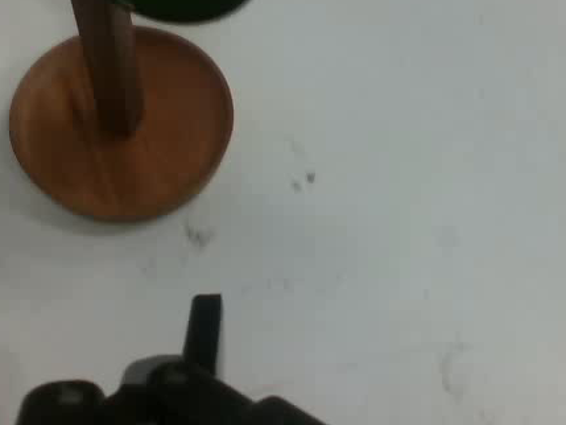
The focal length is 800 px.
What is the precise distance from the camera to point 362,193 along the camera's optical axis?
0.539 metres

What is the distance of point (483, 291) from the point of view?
1.680 feet

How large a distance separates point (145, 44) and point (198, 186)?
12.1 cm

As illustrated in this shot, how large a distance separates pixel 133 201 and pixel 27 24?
0.178m

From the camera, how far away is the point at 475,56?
0.597 m

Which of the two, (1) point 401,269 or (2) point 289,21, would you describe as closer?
(1) point 401,269

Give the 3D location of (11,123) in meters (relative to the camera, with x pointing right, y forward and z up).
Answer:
(-0.182, 0.530, 0.060)

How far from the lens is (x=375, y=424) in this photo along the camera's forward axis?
1.545 ft

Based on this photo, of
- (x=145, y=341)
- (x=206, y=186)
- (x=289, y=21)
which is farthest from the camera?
(x=289, y=21)

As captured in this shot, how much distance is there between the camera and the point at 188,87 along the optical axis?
1.821 feet

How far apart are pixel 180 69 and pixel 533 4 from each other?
0.925ft

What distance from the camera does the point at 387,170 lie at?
548mm

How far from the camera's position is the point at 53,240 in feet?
1.675

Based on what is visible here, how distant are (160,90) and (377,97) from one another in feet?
0.513

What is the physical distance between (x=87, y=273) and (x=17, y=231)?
5.6 centimetres

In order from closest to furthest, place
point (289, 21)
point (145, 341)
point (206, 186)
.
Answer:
1. point (145, 341)
2. point (206, 186)
3. point (289, 21)

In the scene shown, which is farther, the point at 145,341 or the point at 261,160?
the point at 261,160

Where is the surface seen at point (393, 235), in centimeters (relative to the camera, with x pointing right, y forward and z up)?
(7.3, 52.6, -1.5)

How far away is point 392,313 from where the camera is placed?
1.647 ft

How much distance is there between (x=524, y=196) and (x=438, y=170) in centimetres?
5.9

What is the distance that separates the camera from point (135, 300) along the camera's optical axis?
1.625 ft

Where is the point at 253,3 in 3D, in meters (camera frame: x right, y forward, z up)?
(-0.022, 0.609, 0.162)

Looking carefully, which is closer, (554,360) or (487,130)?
(554,360)
